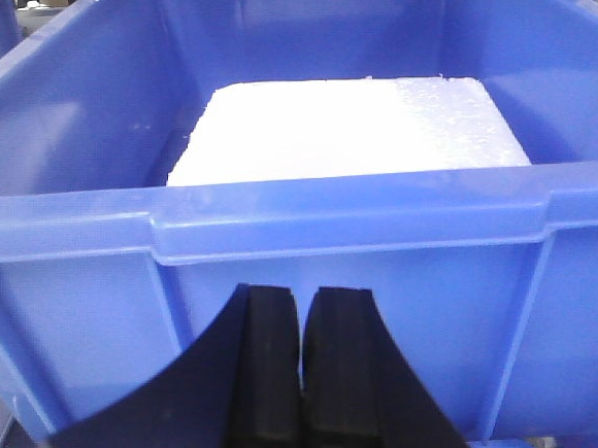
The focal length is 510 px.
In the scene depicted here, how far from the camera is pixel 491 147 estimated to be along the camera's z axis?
1.188ft

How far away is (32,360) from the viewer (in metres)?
0.215

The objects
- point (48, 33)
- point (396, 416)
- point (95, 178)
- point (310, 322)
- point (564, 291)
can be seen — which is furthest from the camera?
point (95, 178)

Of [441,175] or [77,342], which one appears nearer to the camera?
[441,175]

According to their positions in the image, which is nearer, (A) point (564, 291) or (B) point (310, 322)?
(B) point (310, 322)

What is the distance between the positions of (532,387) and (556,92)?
199mm

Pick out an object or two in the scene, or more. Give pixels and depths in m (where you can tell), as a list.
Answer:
- white foam block (346, 125): 0.401 m
- blue crate (280, 262)

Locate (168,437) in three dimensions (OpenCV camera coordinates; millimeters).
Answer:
(-17, 28, 69)

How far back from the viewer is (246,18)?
1.833ft

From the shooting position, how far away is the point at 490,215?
0.522 ft

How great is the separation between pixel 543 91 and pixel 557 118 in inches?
1.13

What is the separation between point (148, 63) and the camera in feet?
1.614

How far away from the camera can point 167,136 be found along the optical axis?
0.538 m

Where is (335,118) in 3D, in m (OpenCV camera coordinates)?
(0.030, -0.085, 0.410)

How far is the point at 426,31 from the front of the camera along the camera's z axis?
22.49 inches

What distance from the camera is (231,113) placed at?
1.386 feet

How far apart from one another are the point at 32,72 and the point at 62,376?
164 mm

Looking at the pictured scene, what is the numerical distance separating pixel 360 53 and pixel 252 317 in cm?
53.1
